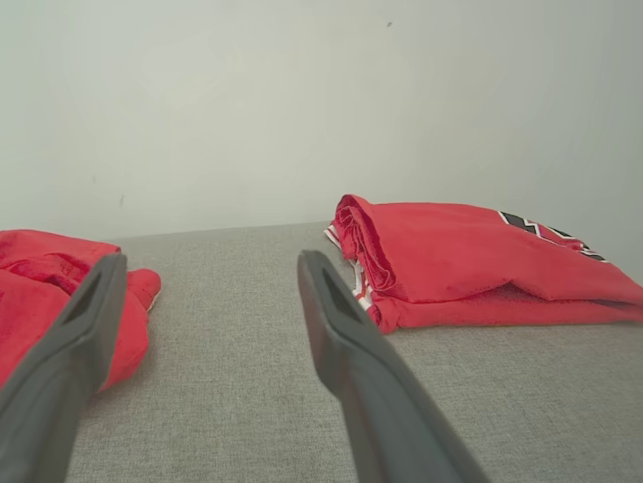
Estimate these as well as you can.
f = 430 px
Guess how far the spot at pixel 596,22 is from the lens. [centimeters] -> 62.8 centimeters
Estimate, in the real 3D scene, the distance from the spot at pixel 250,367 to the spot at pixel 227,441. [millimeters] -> 54 millimeters
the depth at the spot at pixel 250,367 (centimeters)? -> 26.7 centimeters
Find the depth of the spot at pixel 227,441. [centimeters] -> 22.0 centimeters
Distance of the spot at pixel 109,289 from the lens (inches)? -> 3.4 inches
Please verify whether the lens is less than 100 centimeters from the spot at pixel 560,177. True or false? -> True
